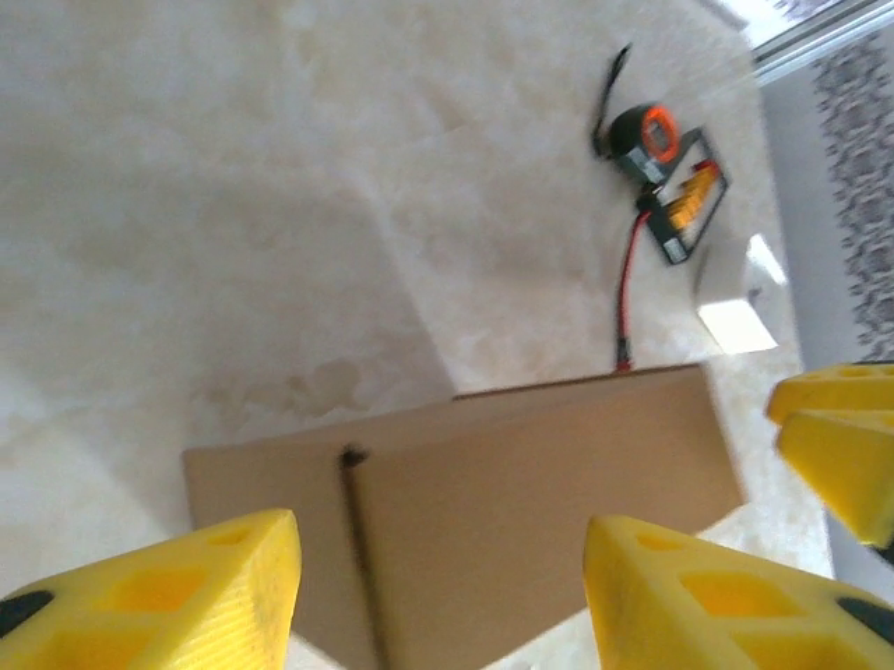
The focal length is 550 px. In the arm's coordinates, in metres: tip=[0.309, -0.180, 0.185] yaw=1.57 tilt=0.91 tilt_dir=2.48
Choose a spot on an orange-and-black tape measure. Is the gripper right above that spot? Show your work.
Orange-and-black tape measure: pixel (646, 133)
Going straight down, the gripper lands at: (371, 526)
Offset right in the picture ≈ 0.300 m
Offset up in the picture ≈ 0.263 m
Picture right, in the arm's axes = (cos(yaw), sin(yaw)) = (cos(1.57), sin(1.57)) = (0.001, 1.000)
Picture up, in the arm's axes = (-sin(yaw), cos(yaw)) = (-1.000, 0.001)
Move = offset right * picture right + offset up * picture up = 0.300 * (0.001, 1.000) + 0.263 * (-1.000, 0.001) = (-0.263, 0.300) m
Goal = tip + move = (0.309, -0.180) + (-0.263, 0.300) = (0.046, 0.120) m
Length of the move = sqrt((-0.263)^2 + 0.300^2) = 0.399 m
Lined up (within 0.02 m)? 0.399 >= 0.02, so no
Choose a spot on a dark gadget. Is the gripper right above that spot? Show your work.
Dark gadget: pixel (680, 214)
Going straight down, the gripper lands at: (371, 526)
Offset right in the picture ≈ 0.367 m
Offset up in the picture ≈ 0.219 m
Picture right, in the arm's axes = (cos(yaw), sin(yaw)) = (cos(1.57), sin(1.57)) = (0.001, 1.000)
Picture up, in the arm's axes = (-sin(yaw), cos(yaw)) = (-1.000, 0.001)
Move = offset right * picture right + offset up * picture up = 0.367 * (0.001, 1.000) + 0.219 * (-1.000, 0.001) = (-0.219, 0.367) m
Goal = tip + move = (0.309, -0.180) + (-0.219, 0.367) = (0.090, 0.187) m
Length of the move = sqrt((-0.219)^2 + 0.367^2) = 0.427 m
Lined up (within 0.02 m)? 0.427 >= 0.02, so no
